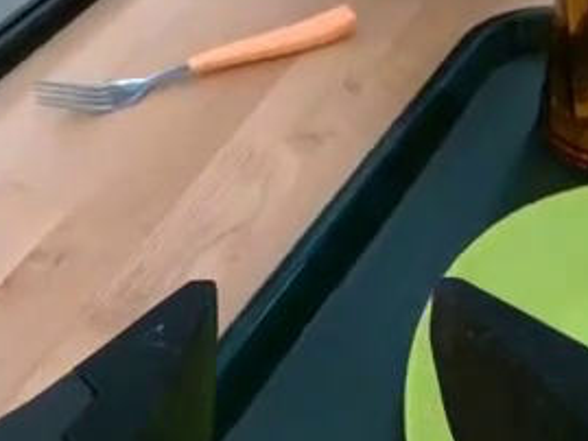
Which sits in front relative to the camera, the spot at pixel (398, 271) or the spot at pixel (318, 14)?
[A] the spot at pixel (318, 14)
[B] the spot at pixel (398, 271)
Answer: B
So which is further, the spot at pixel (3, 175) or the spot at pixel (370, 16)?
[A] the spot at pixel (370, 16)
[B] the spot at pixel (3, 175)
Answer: A
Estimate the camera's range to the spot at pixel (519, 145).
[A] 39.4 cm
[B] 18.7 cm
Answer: A
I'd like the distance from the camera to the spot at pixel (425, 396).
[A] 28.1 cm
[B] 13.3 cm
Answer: A
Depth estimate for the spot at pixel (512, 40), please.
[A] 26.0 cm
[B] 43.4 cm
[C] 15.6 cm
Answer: B
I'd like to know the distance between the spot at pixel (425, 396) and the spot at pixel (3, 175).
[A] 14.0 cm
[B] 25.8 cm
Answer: B
